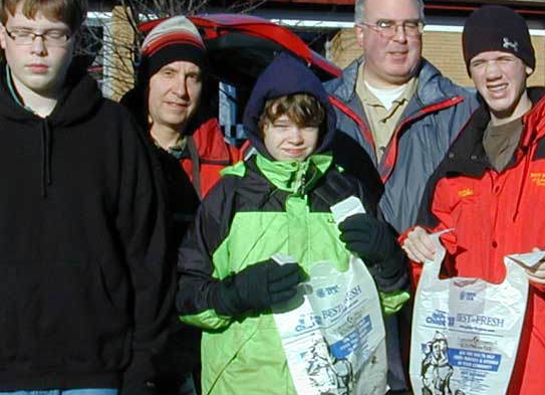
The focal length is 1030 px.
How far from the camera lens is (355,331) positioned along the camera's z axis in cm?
320

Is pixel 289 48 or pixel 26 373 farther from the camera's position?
pixel 289 48

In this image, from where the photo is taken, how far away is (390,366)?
148 inches

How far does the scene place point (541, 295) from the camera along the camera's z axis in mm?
3111

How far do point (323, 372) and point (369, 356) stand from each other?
8.8 inches

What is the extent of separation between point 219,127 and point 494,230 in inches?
43.2

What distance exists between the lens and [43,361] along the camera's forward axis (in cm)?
284

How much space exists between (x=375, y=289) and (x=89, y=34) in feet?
45.0

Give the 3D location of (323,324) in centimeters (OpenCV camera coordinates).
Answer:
(15, 38, 313)

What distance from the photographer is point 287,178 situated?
323 centimetres

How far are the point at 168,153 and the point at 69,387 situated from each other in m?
1.04

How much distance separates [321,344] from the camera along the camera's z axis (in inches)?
123

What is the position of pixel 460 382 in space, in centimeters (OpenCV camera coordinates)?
(57, 56, 315)

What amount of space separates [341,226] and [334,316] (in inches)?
10.8

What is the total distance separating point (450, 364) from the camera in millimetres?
3176

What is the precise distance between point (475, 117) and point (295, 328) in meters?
0.95

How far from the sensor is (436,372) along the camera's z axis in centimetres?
321

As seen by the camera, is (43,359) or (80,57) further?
(80,57)

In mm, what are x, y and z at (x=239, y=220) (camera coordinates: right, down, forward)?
(-103, 72, 3222)

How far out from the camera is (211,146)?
3677mm

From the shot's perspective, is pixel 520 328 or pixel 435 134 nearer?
pixel 520 328
